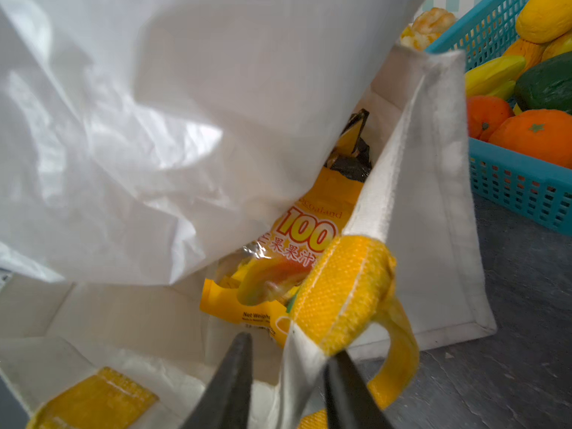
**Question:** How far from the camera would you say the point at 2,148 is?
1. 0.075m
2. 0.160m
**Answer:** 1

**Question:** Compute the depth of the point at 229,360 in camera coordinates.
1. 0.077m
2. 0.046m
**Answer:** 1

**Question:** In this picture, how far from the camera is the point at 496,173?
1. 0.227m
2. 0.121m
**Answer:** 1

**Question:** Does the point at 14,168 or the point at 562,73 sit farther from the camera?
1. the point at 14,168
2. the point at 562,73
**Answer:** 2

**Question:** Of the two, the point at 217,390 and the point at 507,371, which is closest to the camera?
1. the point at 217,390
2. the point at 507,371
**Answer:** 1

